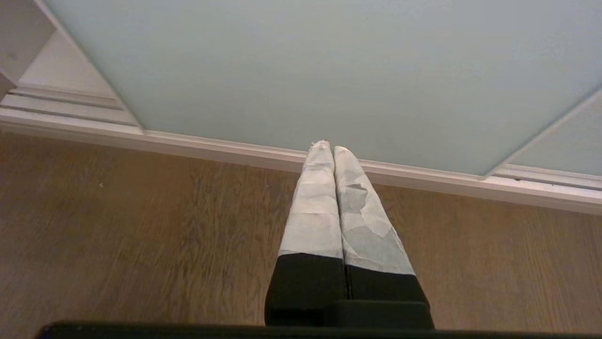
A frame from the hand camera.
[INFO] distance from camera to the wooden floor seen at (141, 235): 68cm
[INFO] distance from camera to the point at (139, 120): 67cm
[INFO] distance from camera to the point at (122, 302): 62cm
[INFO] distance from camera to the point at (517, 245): 71cm
